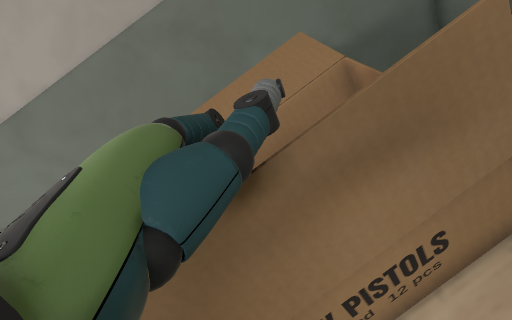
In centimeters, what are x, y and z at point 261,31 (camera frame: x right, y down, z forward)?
(1.0, -23.8, 62.5)

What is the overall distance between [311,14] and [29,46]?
47.9 centimetres

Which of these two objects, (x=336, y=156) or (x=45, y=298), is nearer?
(x=45, y=298)

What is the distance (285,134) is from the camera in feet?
1.386

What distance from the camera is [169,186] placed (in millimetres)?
100

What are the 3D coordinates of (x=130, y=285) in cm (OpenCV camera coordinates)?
(-3.0, 3.0, 8.0)

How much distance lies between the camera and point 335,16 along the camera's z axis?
2.175ft

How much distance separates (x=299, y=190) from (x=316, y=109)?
0.252m

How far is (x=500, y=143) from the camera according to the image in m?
0.216

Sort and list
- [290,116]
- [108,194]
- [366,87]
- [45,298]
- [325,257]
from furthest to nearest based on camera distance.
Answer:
[290,116] → [325,257] → [366,87] → [108,194] → [45,298]

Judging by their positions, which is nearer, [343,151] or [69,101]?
[343,151]

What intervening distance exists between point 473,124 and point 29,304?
22.8 centimetres

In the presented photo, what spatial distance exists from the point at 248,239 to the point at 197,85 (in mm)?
491

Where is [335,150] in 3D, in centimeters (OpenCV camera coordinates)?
(4.3, -0.5, 18.3)

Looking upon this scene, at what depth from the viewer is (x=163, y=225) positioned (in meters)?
0.094

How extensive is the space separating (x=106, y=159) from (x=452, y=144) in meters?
0.193

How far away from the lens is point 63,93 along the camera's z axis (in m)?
0.557

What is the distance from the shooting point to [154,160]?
111 millimetres

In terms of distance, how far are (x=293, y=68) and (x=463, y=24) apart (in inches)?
10.64

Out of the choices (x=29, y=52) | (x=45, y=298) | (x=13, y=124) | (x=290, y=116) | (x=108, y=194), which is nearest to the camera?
(x=45, y=298)

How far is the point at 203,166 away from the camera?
0.358 feet

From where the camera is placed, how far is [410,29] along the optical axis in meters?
0.742

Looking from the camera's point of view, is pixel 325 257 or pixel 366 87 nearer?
pixel 366 87
